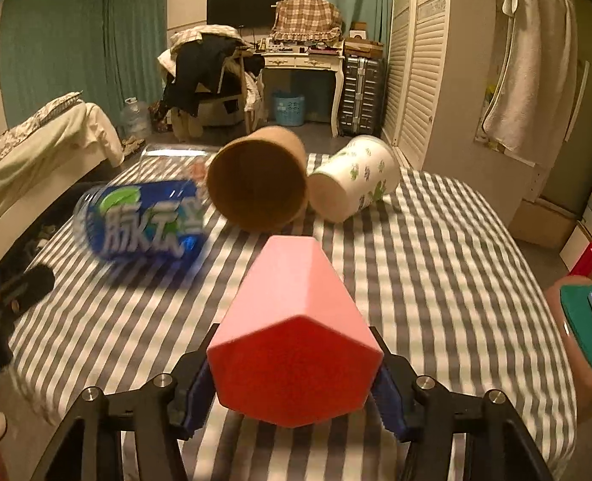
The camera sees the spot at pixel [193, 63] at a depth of 1.13 meters.
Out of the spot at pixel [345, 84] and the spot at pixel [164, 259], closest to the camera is the spot at pixel [164, 259].
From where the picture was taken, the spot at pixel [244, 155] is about 0.22 meters away.
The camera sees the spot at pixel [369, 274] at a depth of 0.20 meters.
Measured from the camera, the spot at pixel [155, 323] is 0.16 meters away.
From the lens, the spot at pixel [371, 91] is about 1.79 meters away.
